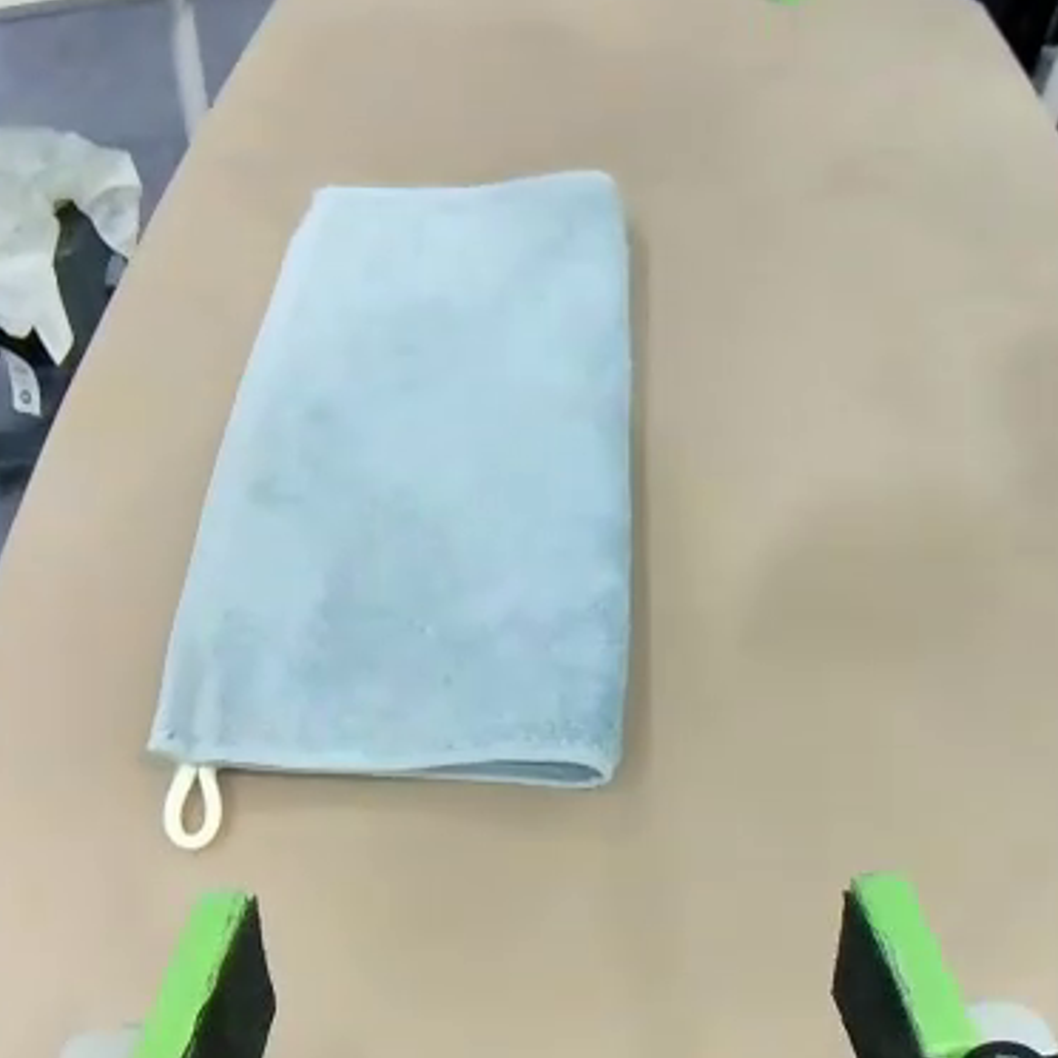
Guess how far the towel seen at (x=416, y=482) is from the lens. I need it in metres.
0.435 m
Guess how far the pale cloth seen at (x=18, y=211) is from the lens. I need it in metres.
1.173 m
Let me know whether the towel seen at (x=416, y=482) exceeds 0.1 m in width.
yes
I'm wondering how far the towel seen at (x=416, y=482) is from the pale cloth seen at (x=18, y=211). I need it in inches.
43.4 in
